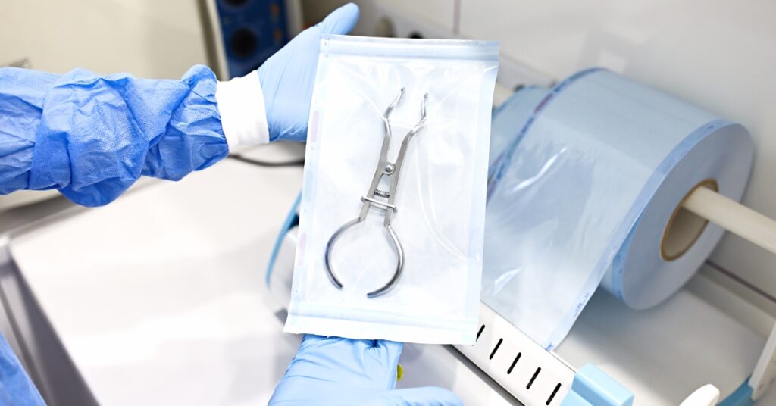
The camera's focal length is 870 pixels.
From the viewpoint of this photo, the sealed sterile package is 71.3 cm away.
The 3D distance between the metal forceps seen at x=384, y=195 and the sealed sterile package seen at x=394, y=189 comes to 1.0 cm.
The camera sees the spot at x=746, y=137 at a depth of 75.7 cm.
The picture puts the forceps handle ring at a depth of 71.1 cm.
Between the spot at x=104, y=2 and the white cuff of gown, the more distant from the lens is the spot at x=104, y=2.
The distance between the camera and the metal forceps comes out to 71.7 cm.
From the viewpoint of this photo, the spot at x=149, y=195 is 97.8 cm away.
Measured from the camera, the spot at x=566, y=268 is 73.4 cm away.
